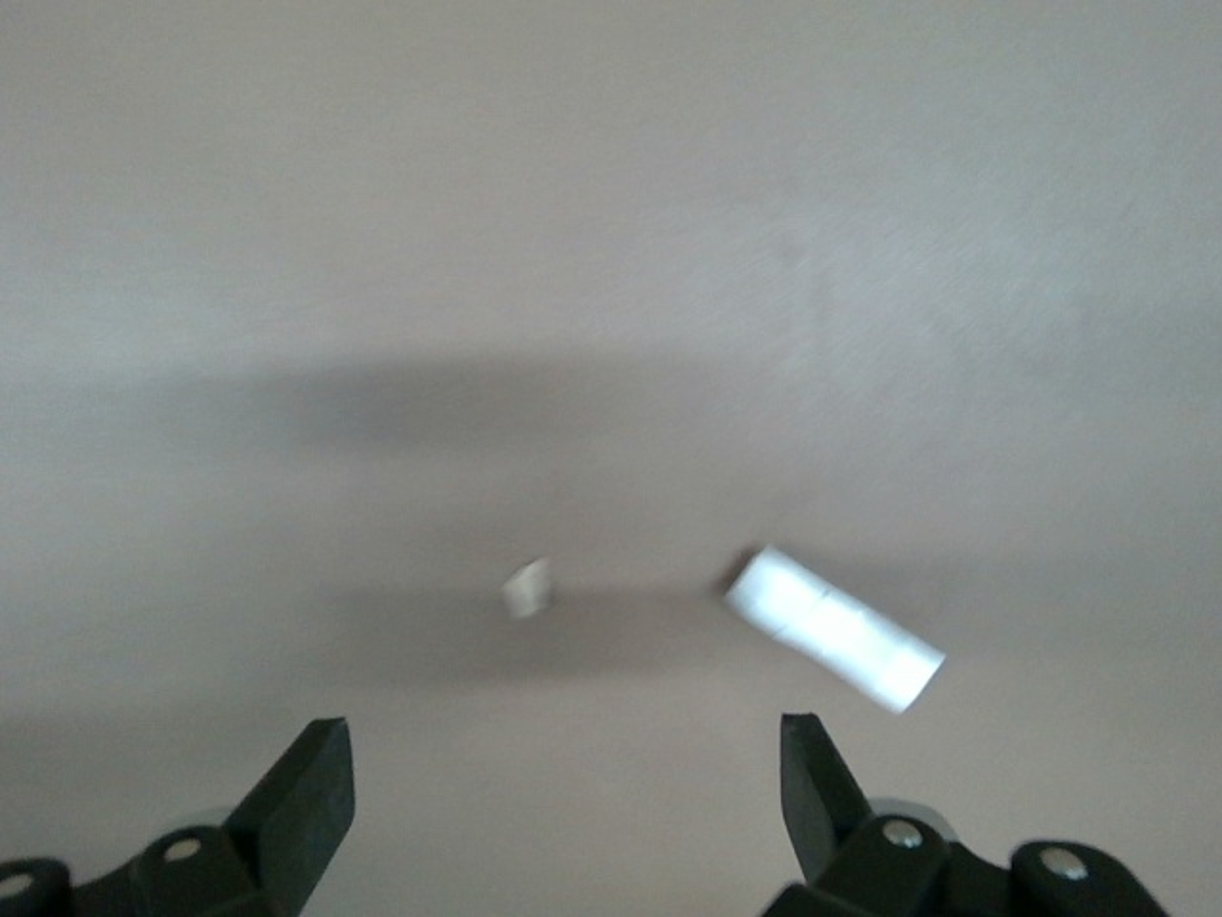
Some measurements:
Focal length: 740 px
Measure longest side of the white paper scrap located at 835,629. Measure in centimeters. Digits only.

7.0

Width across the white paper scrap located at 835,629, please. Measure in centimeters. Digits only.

2.4

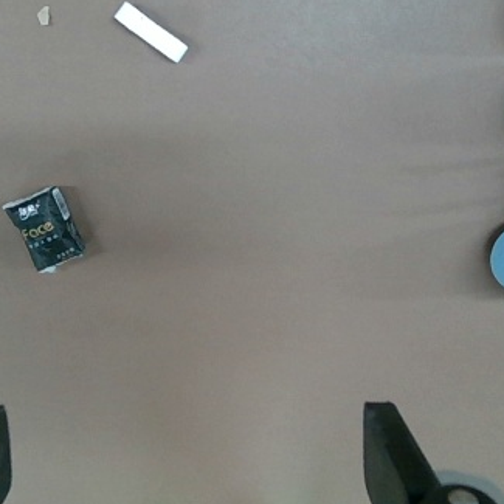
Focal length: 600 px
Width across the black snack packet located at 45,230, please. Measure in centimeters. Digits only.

5.2

